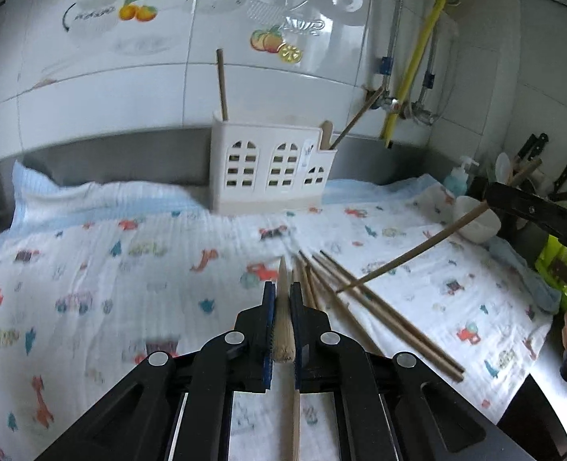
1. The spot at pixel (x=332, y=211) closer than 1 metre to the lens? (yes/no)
yes
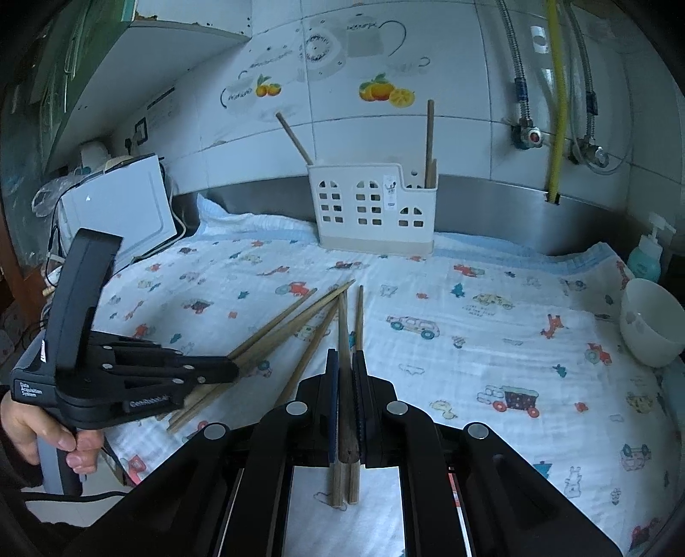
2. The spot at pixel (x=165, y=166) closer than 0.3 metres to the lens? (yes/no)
no
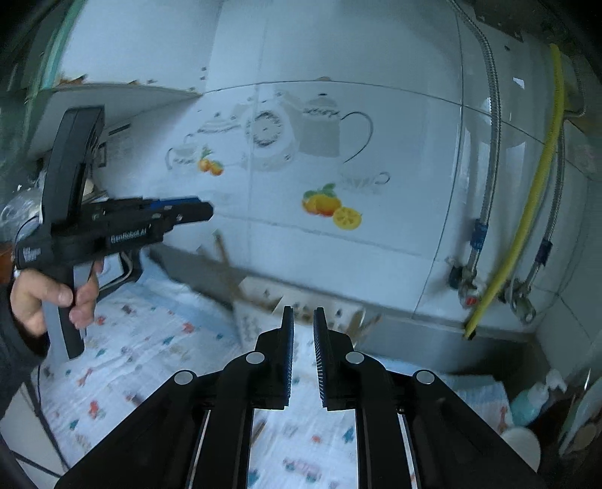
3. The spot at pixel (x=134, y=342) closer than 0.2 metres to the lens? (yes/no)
no
